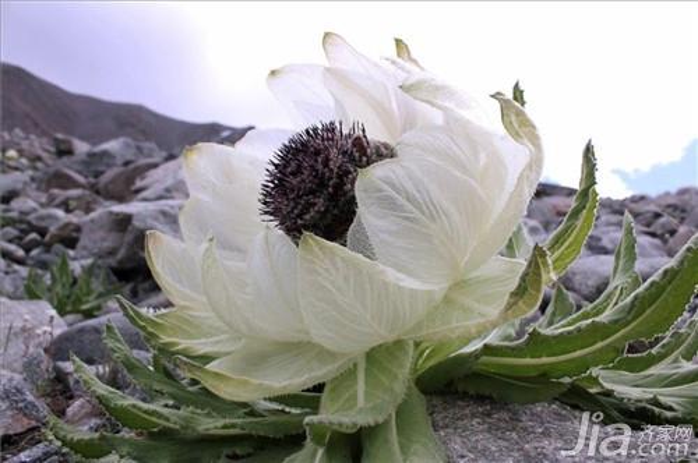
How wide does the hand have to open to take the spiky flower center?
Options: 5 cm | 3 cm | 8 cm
5 cm
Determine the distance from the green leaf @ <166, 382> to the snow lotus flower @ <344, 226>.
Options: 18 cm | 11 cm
11 cm
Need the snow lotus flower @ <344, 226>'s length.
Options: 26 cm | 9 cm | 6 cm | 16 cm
16 cm
